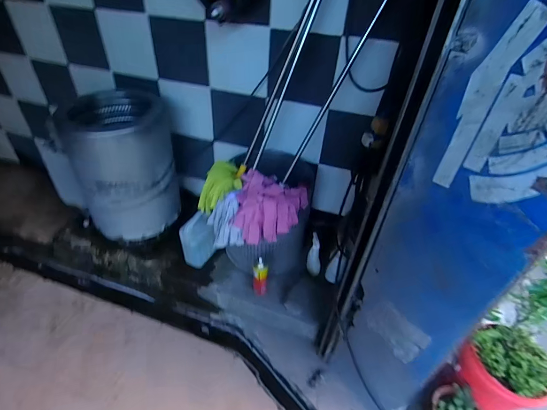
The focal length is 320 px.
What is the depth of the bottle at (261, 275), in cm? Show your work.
Edges: (261, 257), (260, 294)
True size ≈ 18.2 cm
Size in pixels = √((261 - 260)² + (294 - 257)²) = 37 px
Distance = focal length × true size / size in pixels = 320 × 18.2 / 37 = 157.4 cm
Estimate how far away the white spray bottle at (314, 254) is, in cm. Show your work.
Edges: (313, 232), (313, 276)
True size ≈ 23.2 cm
Size in pixels = 276 - 232 = 44 px
Distance = focal length × true size / size in pixels = 320 × 23.2 / 44 = 168.7 cm
